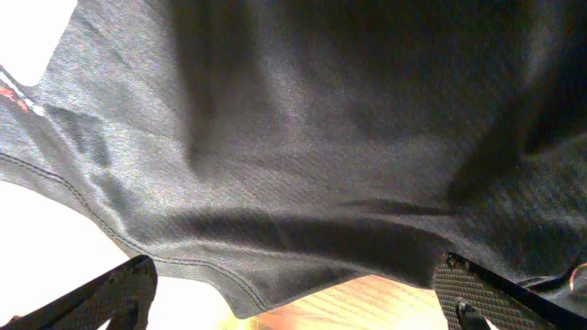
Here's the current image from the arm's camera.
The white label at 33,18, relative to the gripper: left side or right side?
left
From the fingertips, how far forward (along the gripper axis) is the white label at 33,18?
around 2.2 centimetres
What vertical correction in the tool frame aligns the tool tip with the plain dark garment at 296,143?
3.4 centimetres up
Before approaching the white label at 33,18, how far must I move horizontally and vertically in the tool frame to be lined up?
7.3 centimetres left, then 7.3 centimetres up
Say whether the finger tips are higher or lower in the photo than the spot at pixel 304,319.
higher
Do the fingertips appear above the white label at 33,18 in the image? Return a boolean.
false
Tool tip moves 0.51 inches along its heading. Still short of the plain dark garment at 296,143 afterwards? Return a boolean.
true
